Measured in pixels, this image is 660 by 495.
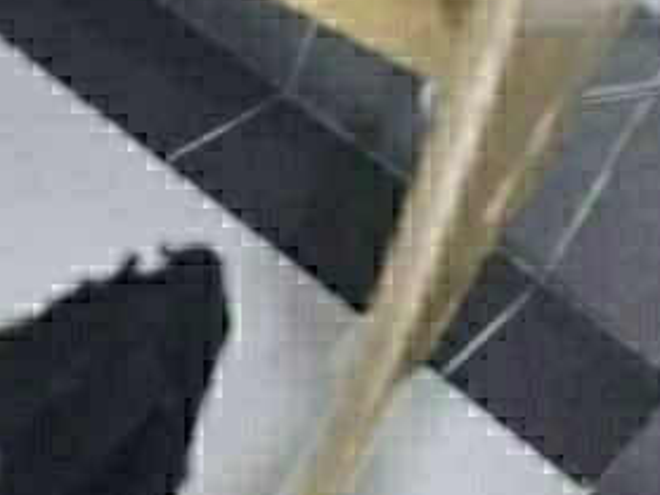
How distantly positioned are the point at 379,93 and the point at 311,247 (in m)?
0.152

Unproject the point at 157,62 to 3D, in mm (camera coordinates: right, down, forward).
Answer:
(-142, -154, 1306)

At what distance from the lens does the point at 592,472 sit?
112.9cm

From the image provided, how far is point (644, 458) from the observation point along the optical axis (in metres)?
1.264

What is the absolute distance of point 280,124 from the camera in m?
1.300

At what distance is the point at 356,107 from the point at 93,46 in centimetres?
22.0

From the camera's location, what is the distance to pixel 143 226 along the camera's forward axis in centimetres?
116.2

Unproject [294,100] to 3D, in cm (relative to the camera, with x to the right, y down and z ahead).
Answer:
(-3.0, -12.5, 132.3)

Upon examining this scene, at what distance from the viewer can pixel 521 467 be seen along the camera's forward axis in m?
1.106

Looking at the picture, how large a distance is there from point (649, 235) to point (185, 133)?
378 millimetres

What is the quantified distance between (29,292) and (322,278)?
0.223 meters

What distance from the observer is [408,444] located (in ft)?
3.589

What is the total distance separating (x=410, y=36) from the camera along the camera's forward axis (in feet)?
2.465

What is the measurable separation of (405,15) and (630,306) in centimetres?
53.4

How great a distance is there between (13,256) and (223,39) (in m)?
0.329

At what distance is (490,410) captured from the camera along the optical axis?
1143 mm

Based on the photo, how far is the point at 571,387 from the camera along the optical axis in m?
1.197

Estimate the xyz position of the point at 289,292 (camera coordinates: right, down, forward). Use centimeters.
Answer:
(-2.9, 3.3, 116.3)
